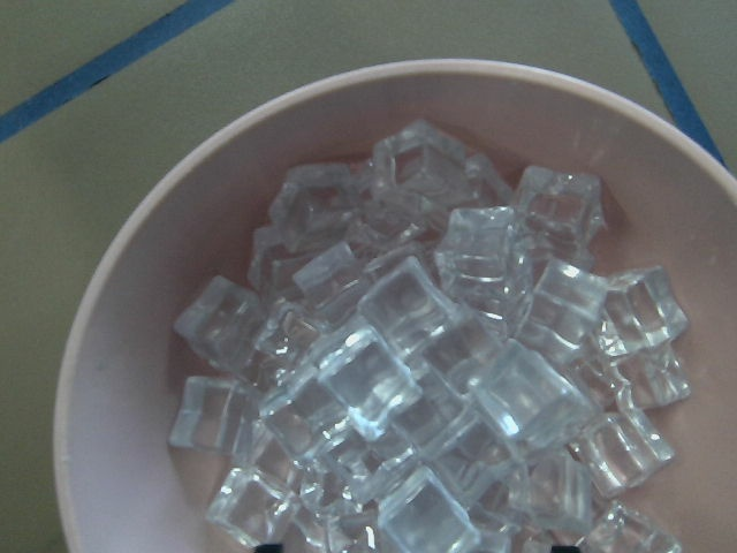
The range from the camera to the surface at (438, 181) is 0.172 m.
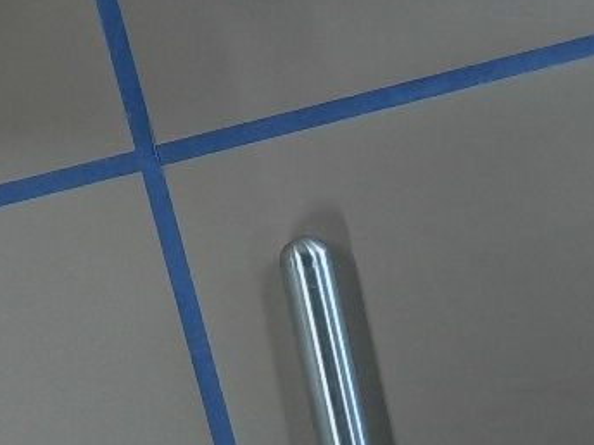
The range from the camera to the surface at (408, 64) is 0.372 m.
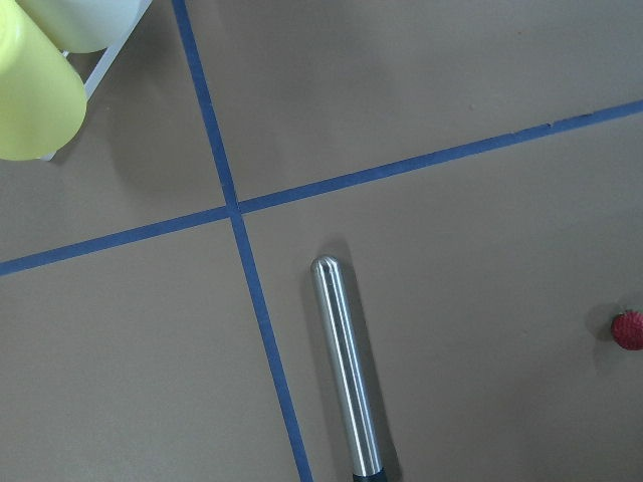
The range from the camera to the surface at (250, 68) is 0.364 m.
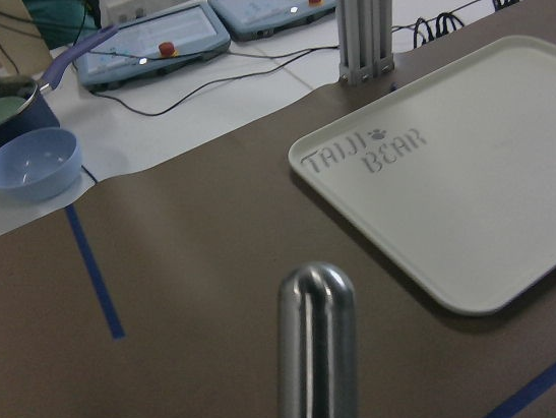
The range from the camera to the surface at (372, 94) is 0.519 m.
